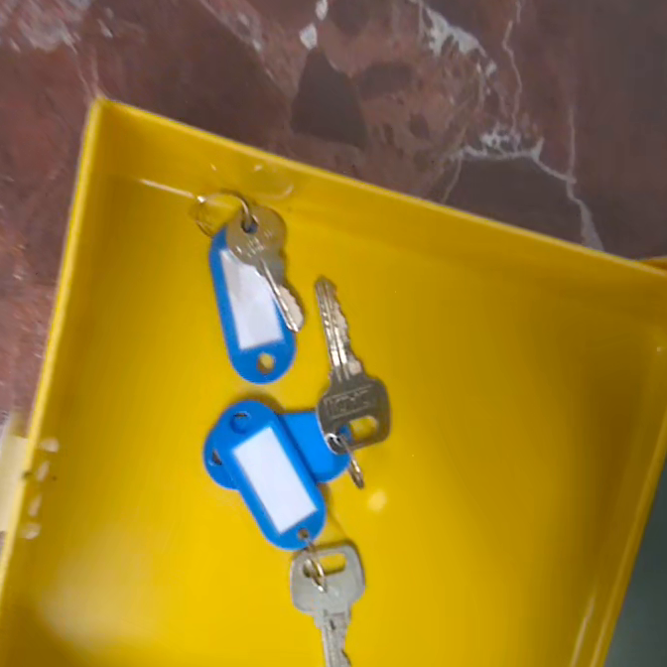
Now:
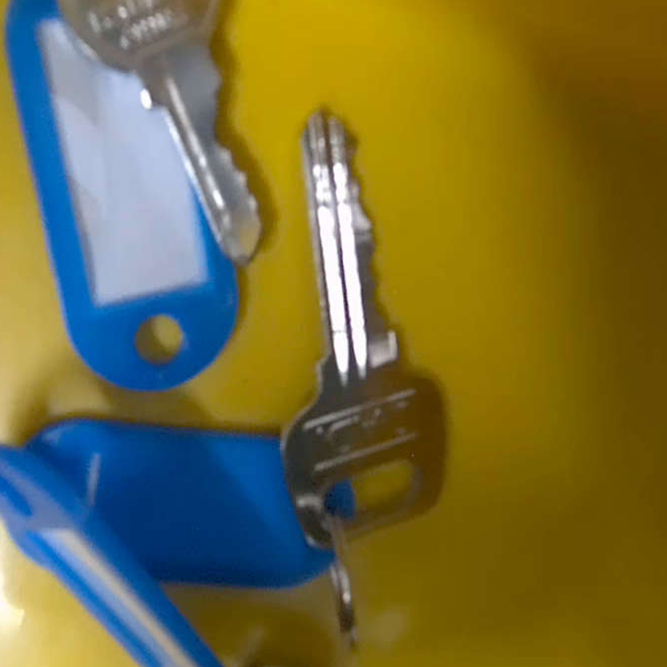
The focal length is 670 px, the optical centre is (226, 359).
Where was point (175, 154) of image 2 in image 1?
[267, 290]
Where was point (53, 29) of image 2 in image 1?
[224, 252]
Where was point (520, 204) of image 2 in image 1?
[405, 304]
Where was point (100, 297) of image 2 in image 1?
[241, 345]
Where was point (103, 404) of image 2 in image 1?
[242, 390]
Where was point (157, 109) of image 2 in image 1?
[260, 275]
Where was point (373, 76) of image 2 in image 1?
[340, 260]
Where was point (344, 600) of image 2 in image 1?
[358, 479]
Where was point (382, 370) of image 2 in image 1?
[356, 377]
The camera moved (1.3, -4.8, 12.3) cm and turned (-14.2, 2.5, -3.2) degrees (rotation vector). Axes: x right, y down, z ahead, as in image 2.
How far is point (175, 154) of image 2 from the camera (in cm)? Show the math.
In image 1: (267, 290)
Lens distortion: small, but non-square pixels can throw off triangulation
Estimated depth ≈ 7.8 cm
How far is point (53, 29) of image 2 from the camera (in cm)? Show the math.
In image 1: (224, 252)
Lens distortion: small, but non-square pixels can throw off triangulation
Estimated depth ≈ 7.2 cm
